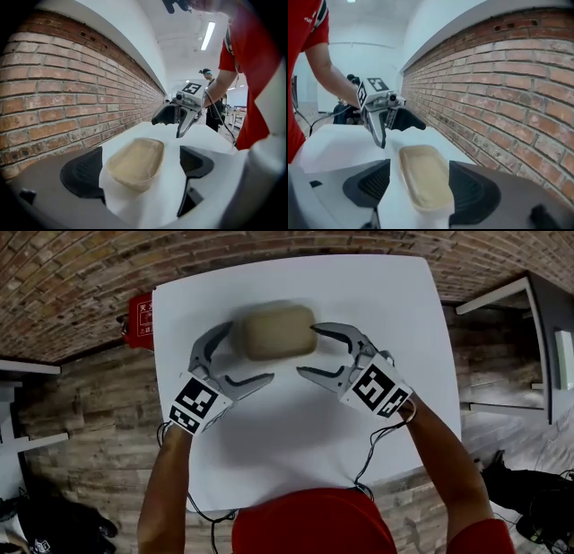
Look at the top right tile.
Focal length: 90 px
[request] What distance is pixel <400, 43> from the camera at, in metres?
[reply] 2.041 m
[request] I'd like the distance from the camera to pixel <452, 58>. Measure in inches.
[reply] 23.8 in
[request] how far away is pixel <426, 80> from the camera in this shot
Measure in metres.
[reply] 0.953 m
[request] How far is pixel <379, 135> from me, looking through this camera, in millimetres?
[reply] 138 mm
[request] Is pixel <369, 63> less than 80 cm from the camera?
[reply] Nope
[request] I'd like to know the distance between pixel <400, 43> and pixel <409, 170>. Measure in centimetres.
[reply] 302.9 cm
